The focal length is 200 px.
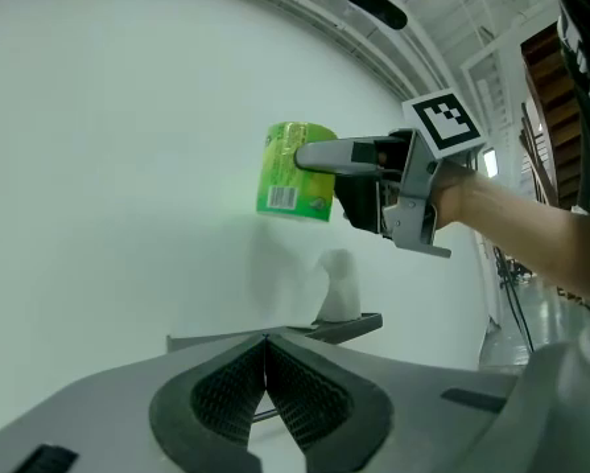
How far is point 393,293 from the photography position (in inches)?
19.53

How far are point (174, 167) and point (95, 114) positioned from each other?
0.161 meters

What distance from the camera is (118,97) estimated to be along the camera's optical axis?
0.205 meters

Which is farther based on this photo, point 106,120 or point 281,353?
point 106,120

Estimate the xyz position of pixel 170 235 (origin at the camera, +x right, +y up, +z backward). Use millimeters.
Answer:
(-154, 1, -219)

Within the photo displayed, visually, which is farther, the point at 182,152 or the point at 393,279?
the point at 393,279

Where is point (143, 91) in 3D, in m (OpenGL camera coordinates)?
(-0.248, 0.252, -0.234)

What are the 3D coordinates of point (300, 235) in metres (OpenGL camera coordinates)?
(0.009, 0.001, -0.350)

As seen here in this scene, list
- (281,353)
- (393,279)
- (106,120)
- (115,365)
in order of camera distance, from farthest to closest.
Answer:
(393,279) → (106,120) → (115,365) → (281,353)

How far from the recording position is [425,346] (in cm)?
56.4

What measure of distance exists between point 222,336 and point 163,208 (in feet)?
0.600

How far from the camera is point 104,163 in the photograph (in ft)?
0.597

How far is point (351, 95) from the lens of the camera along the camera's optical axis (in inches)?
30.27

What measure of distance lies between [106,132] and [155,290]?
23.7 cm

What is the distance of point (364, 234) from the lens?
0.477 metres

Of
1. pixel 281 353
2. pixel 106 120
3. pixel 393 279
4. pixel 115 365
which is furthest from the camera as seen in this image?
pixel 393 279

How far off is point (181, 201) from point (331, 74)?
88.9cm

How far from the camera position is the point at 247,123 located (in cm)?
35.1

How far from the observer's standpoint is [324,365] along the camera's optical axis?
7.0 cm

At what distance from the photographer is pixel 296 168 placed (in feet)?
0.637

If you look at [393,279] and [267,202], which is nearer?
[267,202]

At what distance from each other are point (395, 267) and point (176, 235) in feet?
1.750

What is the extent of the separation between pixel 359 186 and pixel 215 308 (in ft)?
0.763
